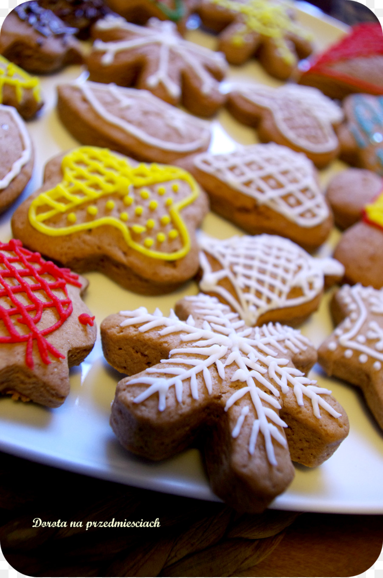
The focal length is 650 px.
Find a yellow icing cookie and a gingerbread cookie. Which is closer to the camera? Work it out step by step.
Yellow icing cookie: pixel (118, 202), depth ≈ 21.4 cm
Gingerbread cookie: pixel (221, 396), depth ≈ 17.4 cm
Compare the depths: 17.4 < 21.4
Closer to the camera: gingerbread cookie
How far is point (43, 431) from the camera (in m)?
0.174
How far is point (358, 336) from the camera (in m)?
0.215
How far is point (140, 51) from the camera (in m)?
0.272
